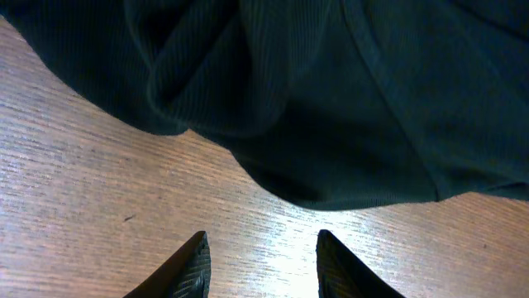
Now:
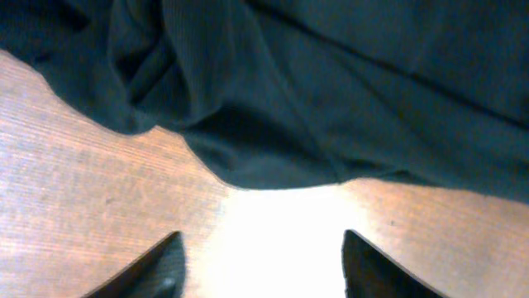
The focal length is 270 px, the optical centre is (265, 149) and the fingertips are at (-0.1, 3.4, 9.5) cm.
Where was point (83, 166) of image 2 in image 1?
[92, 172]
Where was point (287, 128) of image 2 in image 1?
[373, 129]
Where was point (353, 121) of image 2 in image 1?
[466, 115]
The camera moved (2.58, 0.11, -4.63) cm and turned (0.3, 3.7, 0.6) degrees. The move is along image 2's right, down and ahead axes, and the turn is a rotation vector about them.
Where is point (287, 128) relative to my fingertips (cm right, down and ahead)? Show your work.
In image 1: (373, 129)
Lens distortion: small
With the camera's turn undone = (373, 129) rotated by (-0.3, -3.7, -0.6) degrees = (353, 130)
Parallax in x = 353 - 287 = 66 px
Pixels from centre = 353 - 265 = 88 px
Depth = (focal length * move right - pixels from centre * move ahead) / parallax = (270 * 2.58 - 88 * (-4.63)) / 66 = (696.6 - (-407.44)) / 66 = 1104.04 / 66 = 16.7 cm
Right of the camera = (x - centre x) * depth / focal length = (287 - 265) * 16.7 / 270 = 1.4 cm
Down from the camera = (y - centre y) * depth / focal length = (128 - 149) * 16.7 / 270 = -1.3 cm
From the fingertips = (right, down, depth) - fingertips = (1.4, -1.3, 16.7) - (-0.1, 3.4, 9.5) = (1.5, -4.7, 7.2) cm
Between the fingers? no
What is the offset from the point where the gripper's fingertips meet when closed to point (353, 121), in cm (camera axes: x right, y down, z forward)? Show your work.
In image 1: (466, 115)
Lens distortion: small
With the camera's turn undone = (466, 115) rotated by (-0.3, -3.7, -0.6) degrees = (440, 116)
Parallax in x = 440 - 353 = 87 px
Pixels from centre = 440 - 265 = 175 px
Depth = (focal length * move right - pixels from centre * move ahead) / parallax = (270 * 2.58 - 175 * (-4.63)) / 87 = (696.6 - (-810.25)) / 87 = 1506.85 / 87 = 17.3 cm
Right of the camera = (x - centre x) * depth / focal length = (353 - 265) * 17.3 / 270 = 5.6 cm
Down from the camera = (y - centre y) * depth / focal length = (121 - 149) * 17.3 / 270 = -1.8 cm
From the fingertips = (right, down, depth) - fingertips = (5.6, -1.8, 17.3) - (-0.1, 3.4, 9.5) = (5.7, -5.2, 7.8) cm
Between the fingers? no
